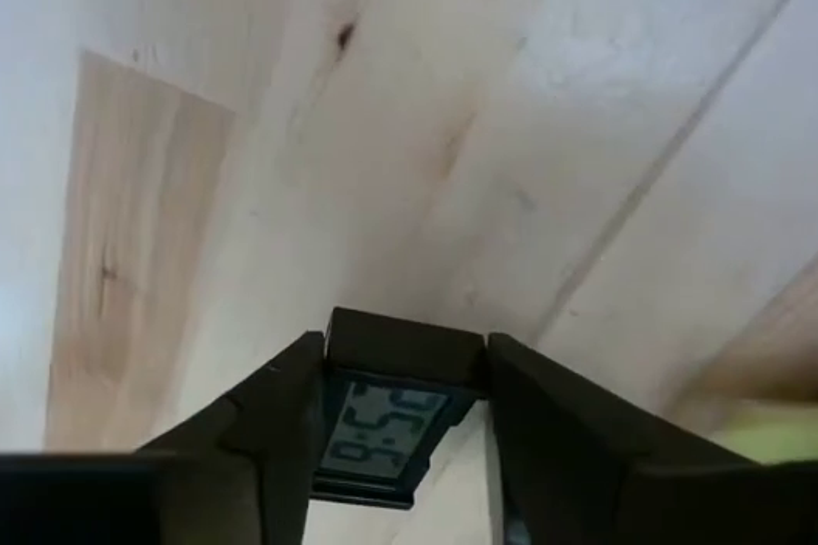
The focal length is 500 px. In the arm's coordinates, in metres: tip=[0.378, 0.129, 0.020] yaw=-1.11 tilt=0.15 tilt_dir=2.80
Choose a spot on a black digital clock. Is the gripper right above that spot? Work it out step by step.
Black digital clock: at (391, 411)
Going straight down, the gripper lands at: (407, 354)
Gap right in the image ~ -0.003 m
Gap up in the image ~ -0.010 m
Image right, in the arm's axes = (cos(yaw), sin(yaw)) = (cos(-1.11), sin(-1.11)) = (0.445, -0.896)
Image up, in the arm's axes = (-sin(yaw), cos(yaw)) = (0.896, 0.445)
Move = gap right * image right + gap up * image up = -0.003 * (0.445, -0.896) + (-0.010) * (0.896, 0.445) = (-0.010, -0.002) m
Goal = tip + move = (0.378, 0.129) + (-0.010, -0.002) = (0.368, 0.127) m
Length of the move = sqrt((-0.010)**2 + (-0.002)**2) = 0.010 m
Lined up (within 0.02 m)? 0.010 < 0.02, so yes
